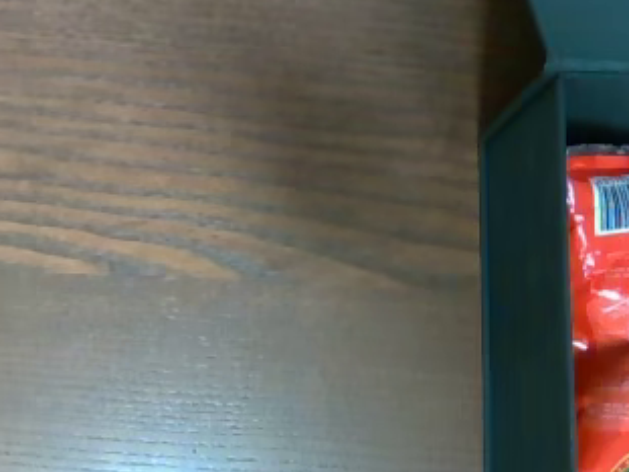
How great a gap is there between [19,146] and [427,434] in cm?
22.3

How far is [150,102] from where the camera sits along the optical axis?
302 millimetres

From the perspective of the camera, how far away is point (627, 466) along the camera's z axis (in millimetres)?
230

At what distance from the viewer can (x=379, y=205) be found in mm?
301

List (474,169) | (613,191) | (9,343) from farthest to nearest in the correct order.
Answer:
(474,169) → (9,343) → (613,191)

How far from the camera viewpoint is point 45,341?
0.283 m

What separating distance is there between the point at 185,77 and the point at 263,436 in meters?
0.165

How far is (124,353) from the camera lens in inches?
11.20

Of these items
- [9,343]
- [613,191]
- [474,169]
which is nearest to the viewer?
[613,191]

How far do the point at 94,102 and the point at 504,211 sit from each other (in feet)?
0.615

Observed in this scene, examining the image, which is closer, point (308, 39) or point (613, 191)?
point (613, 191)

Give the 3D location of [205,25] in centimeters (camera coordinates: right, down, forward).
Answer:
(-5.0, -9.6, 30.9)

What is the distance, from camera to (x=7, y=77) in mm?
300

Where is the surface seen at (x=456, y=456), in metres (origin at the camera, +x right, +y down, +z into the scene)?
(0.063, 0.098, 0.286)

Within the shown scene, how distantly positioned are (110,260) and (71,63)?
9.2cm

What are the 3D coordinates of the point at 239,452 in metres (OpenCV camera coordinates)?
(-0.033, 0.095, 0.281)

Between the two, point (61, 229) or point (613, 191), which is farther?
point (61, 229)

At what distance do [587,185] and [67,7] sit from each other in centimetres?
23.8

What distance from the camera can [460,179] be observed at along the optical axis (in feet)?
1.001

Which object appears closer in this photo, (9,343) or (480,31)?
(9,343)

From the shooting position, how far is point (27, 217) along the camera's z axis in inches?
11.45

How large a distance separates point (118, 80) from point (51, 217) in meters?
0.069

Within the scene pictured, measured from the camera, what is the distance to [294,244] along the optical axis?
0.296 meters
